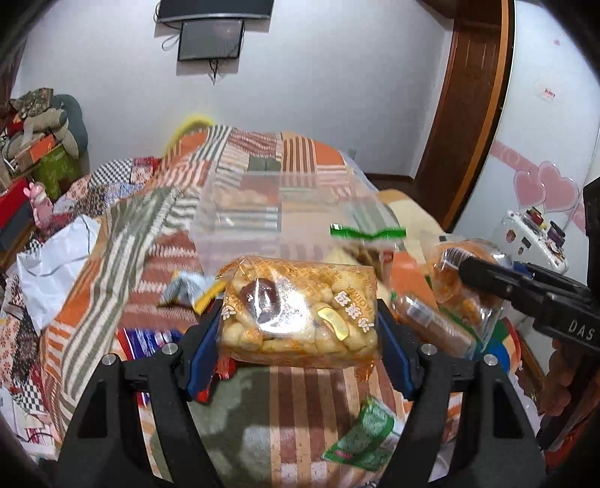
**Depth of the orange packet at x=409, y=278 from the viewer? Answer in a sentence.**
That's 31.0 centimetres.

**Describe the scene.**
A black gripper with blue pads is in front of a clear food packet, above a bed with a striped, patterned cover. Other colourful packets and a clear plastic container are on the bed. Behind it are a pale wall with dark screen-like panels and a brown door.

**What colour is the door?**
Dark brown

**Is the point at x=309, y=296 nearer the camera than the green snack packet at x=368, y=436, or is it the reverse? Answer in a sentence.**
The point at x=309, y=296 is closer to the camera.

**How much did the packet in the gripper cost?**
I can't tell its price from the photo.

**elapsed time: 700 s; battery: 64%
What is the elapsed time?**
700 s

